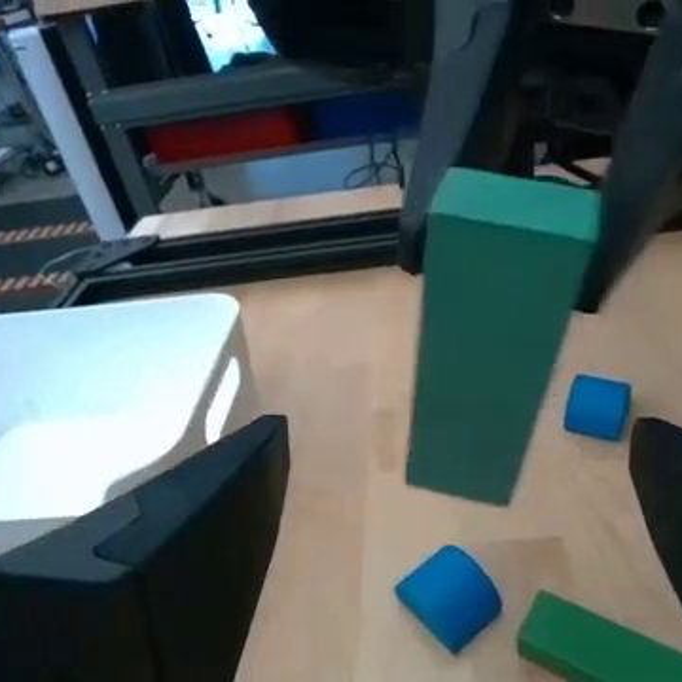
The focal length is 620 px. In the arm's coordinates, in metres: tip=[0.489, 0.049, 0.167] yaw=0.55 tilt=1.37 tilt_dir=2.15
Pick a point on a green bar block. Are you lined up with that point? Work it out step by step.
Green bar block: pixel (512, 228)
Where the gripper would land if lowered vertically: (463, 454)
Offset right in the picture ~ 0.011 m
Offset up in the picture ~ 0.000 m
Picture right, in the arm's axes = (cos(yaw), sin(yaw)) = (cos(0.55), sin(0.55)) = (0.853, 0.523)
Picture up, in the arm's axes = (-sin(yaw), cos(yaw)) = (-0.523, 0.853)
Move = offset right * picture right + offset up * picture up = 0.011 * (0.853, 0.523) + 0.000 * (-0.523, 0.853) = (0.009, 0.006) m
Target = tip + move = (0.489, 0.049) + (0.009, 0.006) = (0.498, 0.055) m
Length of the move = sqrt(0.009**2 + 0.006**2) = 0.011 m
Lined up (within 0.02 m)? 0.011 < 0.02, so yes
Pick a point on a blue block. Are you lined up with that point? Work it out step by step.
Blue block: pixel (449, 597)
Where the gripper would land if lowered vertically: (463, 454)
Offset right in the picture ~ -0.014 m
Offset up in the picture ~ 0.077 m (measured in the arm's xy plane; from this camera angle, the point appears below the landing spot)
Picture right, in the arm's axes = (cos(yaw), sin(yaw)) = (cos(0.55), sin(0.55)) = (0.853, 0.523)
Picture up, in the arm's axes = (-sin(yaw), cos(yaw)) = (-0.523, 0.853)
Move = offset right * picture right + offset up * picture up = -0.014 * (0.853, 0.523) + 0.077 * (-0.523, 0.853) = (-0.052, 0.058) m
Target = tip + move = (0.489, 0.049) + (-0.052, 0.058) = (0.437, 0.107) m
Length of the move = sqrt((-0.052)**2 + 0.058**2) = 0.078 m
Lined up (within 0.02 m)? 0.078 >= 0.02, so no
